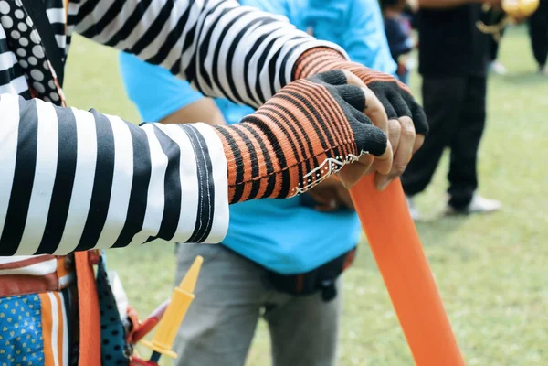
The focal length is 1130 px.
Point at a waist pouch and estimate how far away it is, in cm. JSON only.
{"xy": [313, 278], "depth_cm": 332.3}
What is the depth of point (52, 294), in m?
2.631
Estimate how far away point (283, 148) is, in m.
2.462
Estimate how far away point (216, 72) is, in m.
2.849
